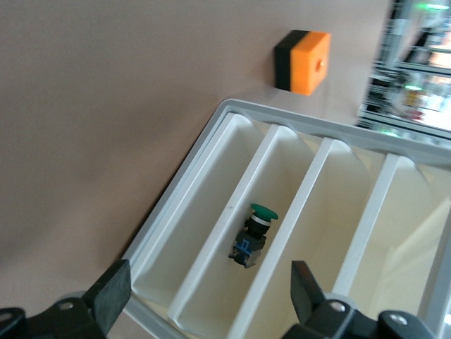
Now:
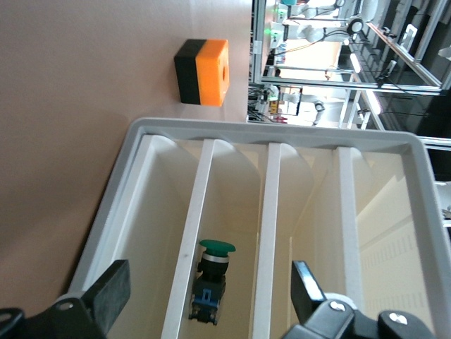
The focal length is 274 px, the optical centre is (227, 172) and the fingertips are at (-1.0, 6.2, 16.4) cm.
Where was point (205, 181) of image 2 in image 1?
[262, 157]
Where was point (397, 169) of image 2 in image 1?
out of view
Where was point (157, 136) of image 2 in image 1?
[238, 115]
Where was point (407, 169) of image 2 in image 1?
out of view
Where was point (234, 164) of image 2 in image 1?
[297, 149]
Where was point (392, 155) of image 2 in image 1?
[450, 173]
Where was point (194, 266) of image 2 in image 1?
[241, 220]
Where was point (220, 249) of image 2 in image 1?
[265, 215]
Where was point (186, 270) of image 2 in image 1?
[227, 217]
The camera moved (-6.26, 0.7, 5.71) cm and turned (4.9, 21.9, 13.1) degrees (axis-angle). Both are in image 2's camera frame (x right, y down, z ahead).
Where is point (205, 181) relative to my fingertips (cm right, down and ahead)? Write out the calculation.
Same point in image 1: (262, 157)
Lens distortion: small
Corrected for the turn = (262, 157) rotated by (-4.9, -21.9, -13.1) degrees = (155, 185)
Parallax in x = 155 - 205 = -50 px
Pixels from centre = 155 - 227 = -72 px
Depth = (focal length * move right - pixels from centre * move ahead) / parallax = (274 * (-6.26) - (-72) * 5.71) / (-50) = (-1715.24 - (-411.12)) / (-50) = -1304.12 / (-50) = 26.1 cm
Right of the camera = (x - centre x) * depth / focal length = (205 - 227) * 26.1 / 274 = -2.1 cm
Down from the camera = (y - centre y) * depth / focal length = (181 - 172) * 26.1 / 274 = 0.9 cm
From the fingertips = (right, down, depth) - fingertips = (-2.1, 0.9, 26.1) - (-1.0, 6.2, 16.4) = (-1.1, -5.3, 9.7) cm
Between the fingers? no
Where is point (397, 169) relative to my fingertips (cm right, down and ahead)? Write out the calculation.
Same point in image 1: out of view, so can't triangulate
Estimated depth ~ 27.3 cm
Right of the camera ~ 17.1 cm
Down from the camera ~ -0.3 cm
From the fingertips = (right, down, depth) - fingertips = (17.1, -0.3, 27.3) - (-1.0, 6.2, 16.4) = (18.1, -6.5, 10.9) cm
Between the fingers? no
